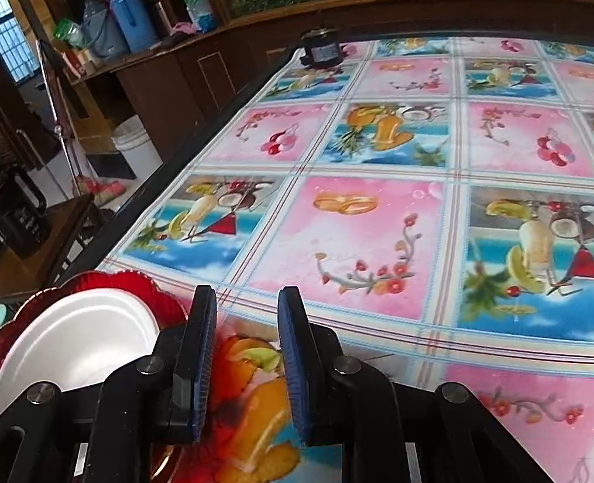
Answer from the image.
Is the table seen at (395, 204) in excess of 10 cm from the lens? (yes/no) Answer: yes
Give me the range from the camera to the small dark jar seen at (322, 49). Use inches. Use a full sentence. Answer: The small dark jar seen at (322, 49) has a depth from the camera of 19.6 in.
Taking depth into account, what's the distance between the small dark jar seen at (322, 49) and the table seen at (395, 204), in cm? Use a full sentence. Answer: Measured in 3D, the distance from the small dark jar seen at (322, 49) to the table seen at (395, 204) is 35.0 cm.
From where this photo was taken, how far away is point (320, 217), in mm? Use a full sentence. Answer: Seen from the camera, point (320, 217) lies at a depth of 282 mm.
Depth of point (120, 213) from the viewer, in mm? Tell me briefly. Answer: Point (120, 213) sits 363 mm from the camera.
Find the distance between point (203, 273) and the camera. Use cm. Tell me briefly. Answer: From the lens, point (203, 273) is about 27.0 cm away.
